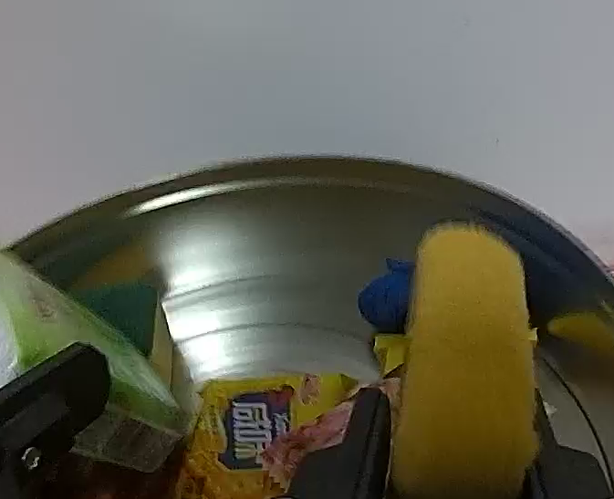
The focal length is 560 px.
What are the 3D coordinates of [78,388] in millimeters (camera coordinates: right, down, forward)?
(-57, 32, 126)

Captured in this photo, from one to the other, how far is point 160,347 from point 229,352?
0.095 feet

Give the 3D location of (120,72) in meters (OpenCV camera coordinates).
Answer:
(-0.097, -0.086, 0.263)

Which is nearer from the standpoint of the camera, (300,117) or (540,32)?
(540,32)

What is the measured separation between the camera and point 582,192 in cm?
24.6

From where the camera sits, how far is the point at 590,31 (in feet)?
0.670

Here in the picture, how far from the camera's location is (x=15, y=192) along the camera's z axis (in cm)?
31.8

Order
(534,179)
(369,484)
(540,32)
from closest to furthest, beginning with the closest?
(369,484)
(540,32)
(534,179)

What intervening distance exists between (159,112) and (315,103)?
0.080m

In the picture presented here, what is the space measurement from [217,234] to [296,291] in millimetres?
42

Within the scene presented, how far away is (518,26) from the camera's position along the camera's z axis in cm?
21.2

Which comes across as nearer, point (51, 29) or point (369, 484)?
point (369, 484)

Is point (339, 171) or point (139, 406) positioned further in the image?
point (339, 171)

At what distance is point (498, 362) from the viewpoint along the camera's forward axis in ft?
0.306

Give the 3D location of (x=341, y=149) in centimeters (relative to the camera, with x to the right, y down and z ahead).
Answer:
(1.5, -4.7, 26.1)

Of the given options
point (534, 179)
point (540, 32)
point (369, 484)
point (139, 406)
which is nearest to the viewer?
point (369, 484)

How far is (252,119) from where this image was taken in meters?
0.261

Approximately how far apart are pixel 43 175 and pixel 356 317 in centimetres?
20.8

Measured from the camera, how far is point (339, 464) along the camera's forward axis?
0.094 metres

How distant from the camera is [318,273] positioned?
232 millimetres

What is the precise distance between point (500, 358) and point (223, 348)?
0.153 meters

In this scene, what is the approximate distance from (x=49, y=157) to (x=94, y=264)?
98mm

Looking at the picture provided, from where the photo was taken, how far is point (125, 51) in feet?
0.841
